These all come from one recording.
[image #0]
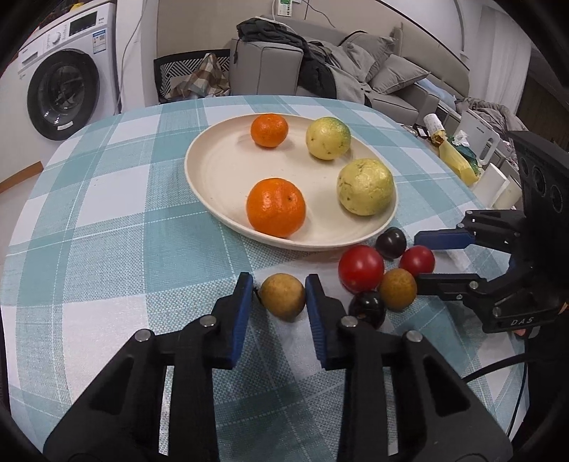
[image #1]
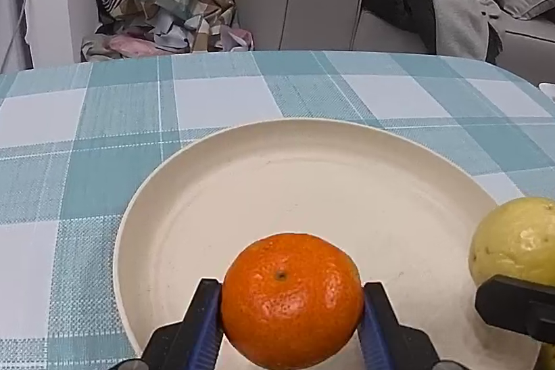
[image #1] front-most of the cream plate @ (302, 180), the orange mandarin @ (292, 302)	The orange mandarin
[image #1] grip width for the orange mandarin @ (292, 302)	3.9 cm
